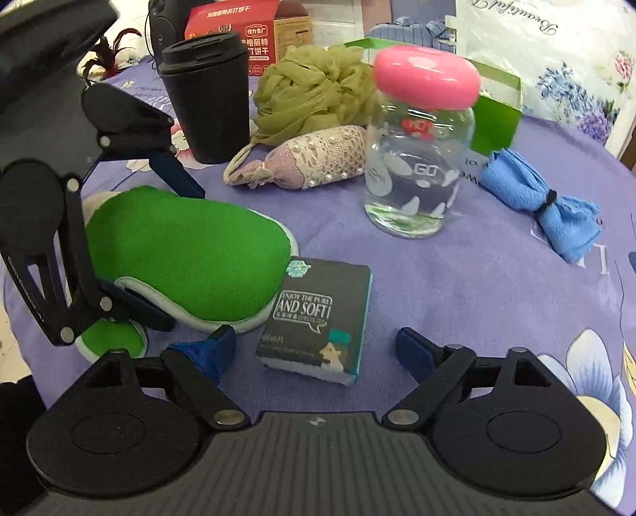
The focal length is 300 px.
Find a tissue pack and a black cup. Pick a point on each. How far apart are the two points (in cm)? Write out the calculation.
Tissue pack: pixel (318, 317), depth ≈ 13.5 cm
Black cup: pixel (211, 99), depth ≈ 21.8 cm
Offset across the image ≈ 19.0 cm
Depth offset = 21.8 − 13.5 = 8.3 cm
Distance = √(offset across the image² + depth offset²) = √(19.0² + 8.3²) = 20.7 cm
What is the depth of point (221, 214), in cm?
17.6
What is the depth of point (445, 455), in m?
0.041
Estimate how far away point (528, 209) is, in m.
0.216
